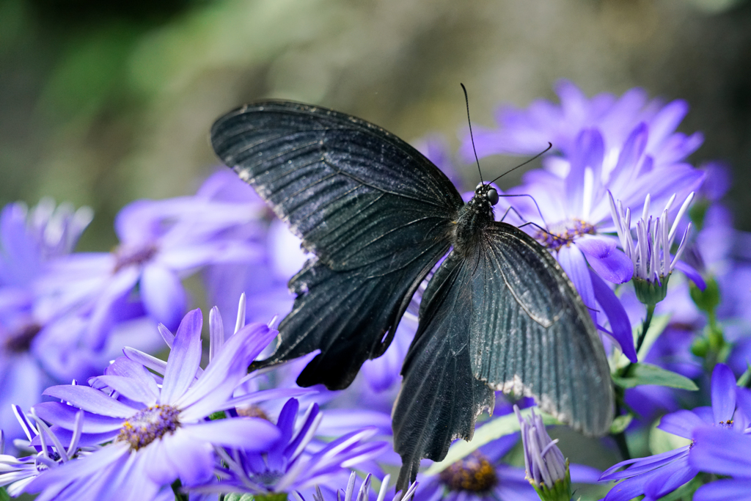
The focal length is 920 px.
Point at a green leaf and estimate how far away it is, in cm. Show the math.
Position in the image: (487, 437)
Edges: (425, 472), (550, 414)
Size in pixels = √((550 - 425)² + (472 - 414)²) = 138 px
True size ≈ 2.8 cm
Distance = focal length · true size / size in pixels = 920 · 2.8 / 138 = 18.7 cm
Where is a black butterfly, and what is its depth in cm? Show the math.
Position in the image: (388, 262)
Edges: (229, 113), (601, 434)
Size in pixels = √((601 - 229)² + (434 - 113)²) = 491 px
True size ≈ 10.2 cm
Distance = focal length · true size / size in pixels = 920 · 10.2 / 491 = 19.1 cm
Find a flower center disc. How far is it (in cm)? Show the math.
Position in the image: (149, 426)
Edges: (116, 440), (179, 411)
Size in pixels = √((179 - 116)² + (440 - 411)²) = 69 px
True size ≈ 1.2 cm
Distance = focal length · true size / size in pixels = 920 · 1.2 / 69 = 16.0 cm
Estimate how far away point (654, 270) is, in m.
0.18
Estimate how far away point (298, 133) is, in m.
0.20
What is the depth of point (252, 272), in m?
0.28
